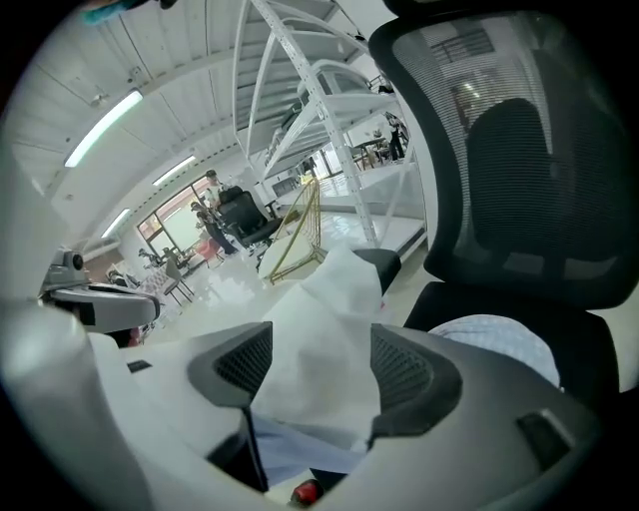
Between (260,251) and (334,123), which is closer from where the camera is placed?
(334,123)

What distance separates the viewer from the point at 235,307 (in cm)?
139.8

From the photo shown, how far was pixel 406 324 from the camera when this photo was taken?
0.873 ft

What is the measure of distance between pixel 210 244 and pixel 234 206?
2166mm

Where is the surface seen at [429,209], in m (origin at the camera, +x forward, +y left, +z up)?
(0.758, -0.630, 0.259)

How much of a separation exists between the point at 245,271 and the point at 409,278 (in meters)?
2.084

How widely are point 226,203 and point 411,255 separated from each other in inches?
85.59

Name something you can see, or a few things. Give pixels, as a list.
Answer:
- white garment (319, 320)

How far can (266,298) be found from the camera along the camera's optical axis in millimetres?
1321

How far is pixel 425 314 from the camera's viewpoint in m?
0.260

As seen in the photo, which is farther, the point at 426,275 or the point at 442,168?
the point at 426,275

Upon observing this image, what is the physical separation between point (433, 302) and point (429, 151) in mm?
293

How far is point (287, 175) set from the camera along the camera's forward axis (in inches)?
190.97

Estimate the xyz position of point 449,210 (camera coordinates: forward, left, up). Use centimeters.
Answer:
(20.4, -21.5, 7.3)

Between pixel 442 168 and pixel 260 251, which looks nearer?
pixel 442 168

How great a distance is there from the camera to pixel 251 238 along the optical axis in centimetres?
164.4

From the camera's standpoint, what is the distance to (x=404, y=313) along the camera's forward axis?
70.6 centimetres

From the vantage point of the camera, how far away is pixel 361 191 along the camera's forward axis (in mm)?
569
